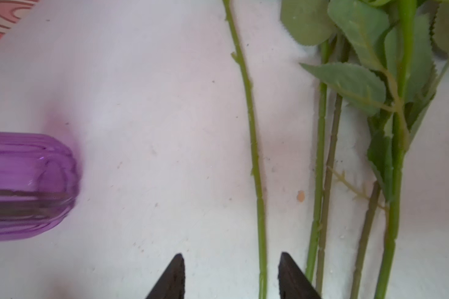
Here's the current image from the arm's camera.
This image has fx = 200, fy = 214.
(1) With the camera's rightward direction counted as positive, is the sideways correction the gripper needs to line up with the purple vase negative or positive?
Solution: negative
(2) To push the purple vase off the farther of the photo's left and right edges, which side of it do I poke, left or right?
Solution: left
